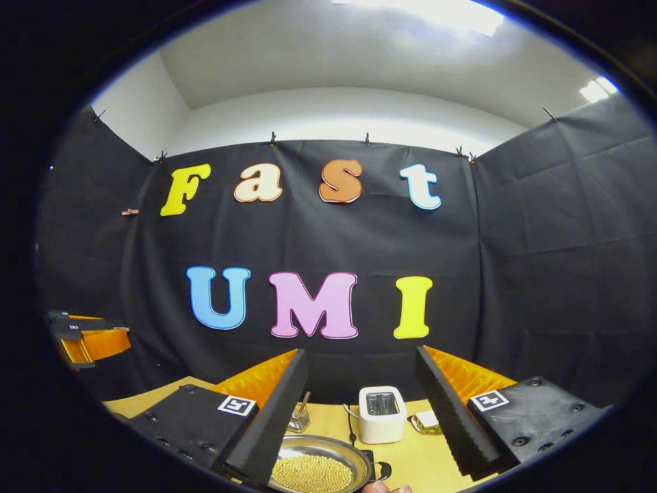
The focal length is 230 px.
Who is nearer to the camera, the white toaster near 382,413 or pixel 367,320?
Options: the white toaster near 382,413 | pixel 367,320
the white toaster near 382,413
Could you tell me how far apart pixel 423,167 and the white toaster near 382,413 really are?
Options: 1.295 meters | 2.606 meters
1.295 meters
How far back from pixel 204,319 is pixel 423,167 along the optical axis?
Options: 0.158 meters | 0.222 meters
0.222 meters
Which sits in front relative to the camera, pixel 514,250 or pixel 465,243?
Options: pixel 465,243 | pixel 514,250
pixel 514,250
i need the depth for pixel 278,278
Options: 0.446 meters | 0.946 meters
0.946 meters
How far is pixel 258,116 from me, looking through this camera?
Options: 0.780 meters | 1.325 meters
1.325 meters
